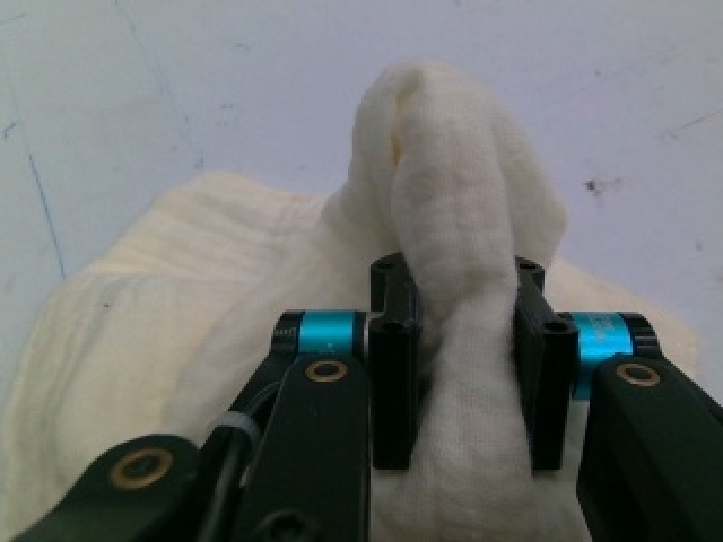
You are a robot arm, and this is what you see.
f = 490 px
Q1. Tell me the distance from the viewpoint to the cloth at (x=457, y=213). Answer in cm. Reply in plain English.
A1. About 9.4 centimetres from the camera.

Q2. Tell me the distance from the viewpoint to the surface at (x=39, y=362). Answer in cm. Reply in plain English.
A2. About 14.5 centimetres from the camera.

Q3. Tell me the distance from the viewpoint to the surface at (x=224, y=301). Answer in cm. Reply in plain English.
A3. About 15.3 centimetres from the camera.

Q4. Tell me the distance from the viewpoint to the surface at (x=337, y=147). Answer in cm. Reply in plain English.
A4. About 18.3 centimetres from the camera.

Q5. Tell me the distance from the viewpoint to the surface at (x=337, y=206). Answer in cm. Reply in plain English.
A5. About 15.5 centimetres from the camera.

